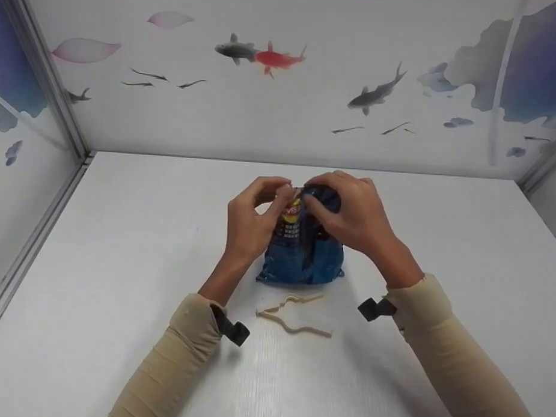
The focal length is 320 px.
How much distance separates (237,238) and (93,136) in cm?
57.1

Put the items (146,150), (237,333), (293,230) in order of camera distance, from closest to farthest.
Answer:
1. (237,333)
2. (293,230)
3. (146,150)

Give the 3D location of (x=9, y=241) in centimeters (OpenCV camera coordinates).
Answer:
(-55.8, 6.8, 62.3)

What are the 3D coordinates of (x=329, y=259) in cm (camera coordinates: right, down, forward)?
(9.2, 9.3, 58.6)

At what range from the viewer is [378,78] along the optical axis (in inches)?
28.32

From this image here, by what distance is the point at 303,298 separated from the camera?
585mm

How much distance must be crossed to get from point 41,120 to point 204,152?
0.37m

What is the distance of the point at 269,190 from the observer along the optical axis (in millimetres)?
513

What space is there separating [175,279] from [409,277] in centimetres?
41.2

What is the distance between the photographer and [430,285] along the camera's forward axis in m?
0.43

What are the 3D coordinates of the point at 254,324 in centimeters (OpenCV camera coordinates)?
(-4.1, 20.1, 55.0)

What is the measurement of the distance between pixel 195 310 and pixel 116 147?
570 mm

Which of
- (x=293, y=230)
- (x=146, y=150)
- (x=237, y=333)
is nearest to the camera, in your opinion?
(x=237, y=333)

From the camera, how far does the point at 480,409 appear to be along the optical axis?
1.284 feet

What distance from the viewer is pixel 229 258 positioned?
1.512ft

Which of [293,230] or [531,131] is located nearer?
[293,230]

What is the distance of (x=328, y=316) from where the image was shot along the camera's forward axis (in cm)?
57.9

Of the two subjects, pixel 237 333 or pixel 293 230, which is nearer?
pixel 237 333

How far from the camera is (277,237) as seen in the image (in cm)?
53.8

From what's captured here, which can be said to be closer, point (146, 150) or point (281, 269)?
point (281, 269)

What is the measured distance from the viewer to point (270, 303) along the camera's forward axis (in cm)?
57.2

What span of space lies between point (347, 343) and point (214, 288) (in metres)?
0.26

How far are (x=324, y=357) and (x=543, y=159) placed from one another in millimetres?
780
